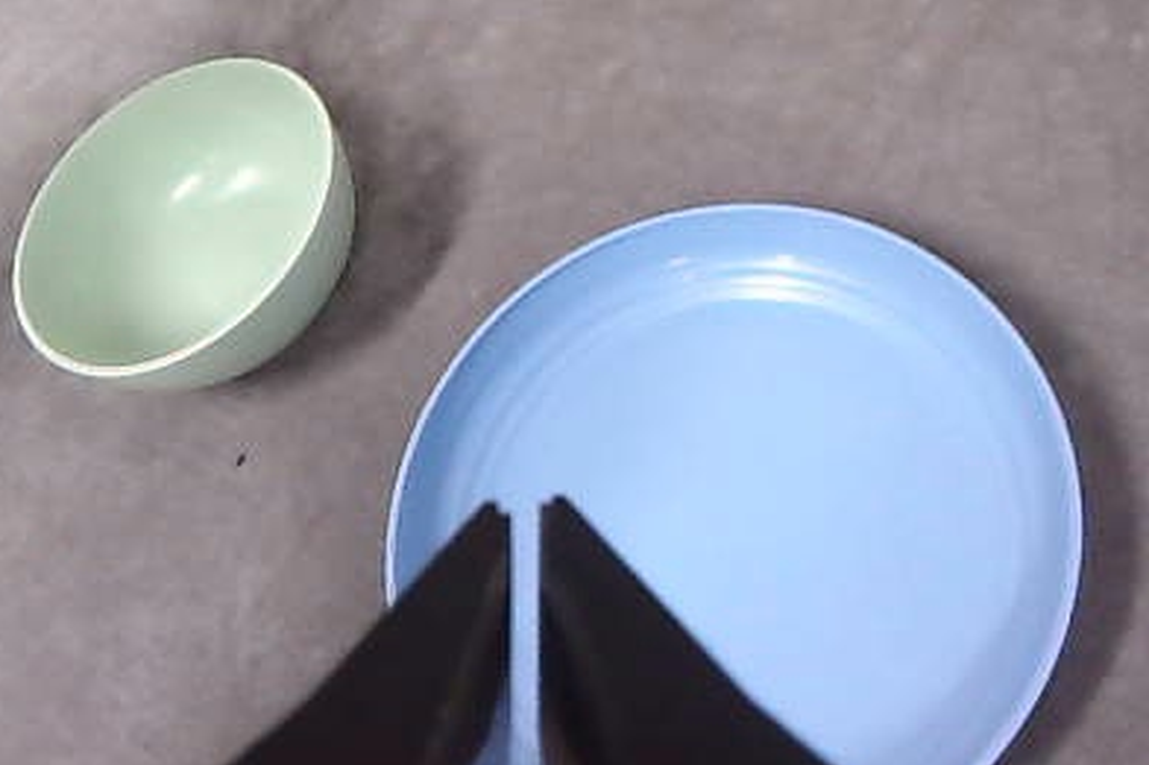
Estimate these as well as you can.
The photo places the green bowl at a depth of 54.6 centimetres.
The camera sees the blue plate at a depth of 40.2 centimetres.
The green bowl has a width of 13.7 centimetres.
